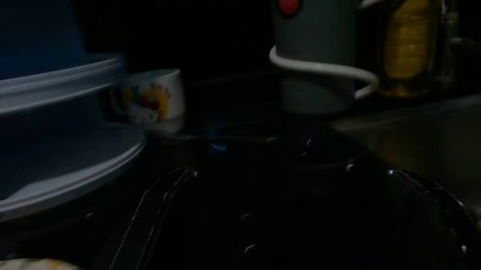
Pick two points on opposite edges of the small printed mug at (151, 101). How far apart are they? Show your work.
Real size ~ 10.1 cm
Edge pixels: (111, 101), (184, 101)
Size in pixels = 184 - 111 = 73 px
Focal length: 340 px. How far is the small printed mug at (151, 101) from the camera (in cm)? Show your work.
Distance from the camera = focal length * real size / size in pixels = 340 * 10.1 / 73 = 47.0 cm
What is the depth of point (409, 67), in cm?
50.4
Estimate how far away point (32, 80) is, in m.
0.28
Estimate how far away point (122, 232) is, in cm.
7.0
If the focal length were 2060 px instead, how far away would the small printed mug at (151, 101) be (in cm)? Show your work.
Distance from the camera = focal length * real size / size in pixels = 2060 * 10.1 / 73 = 285.0 cm
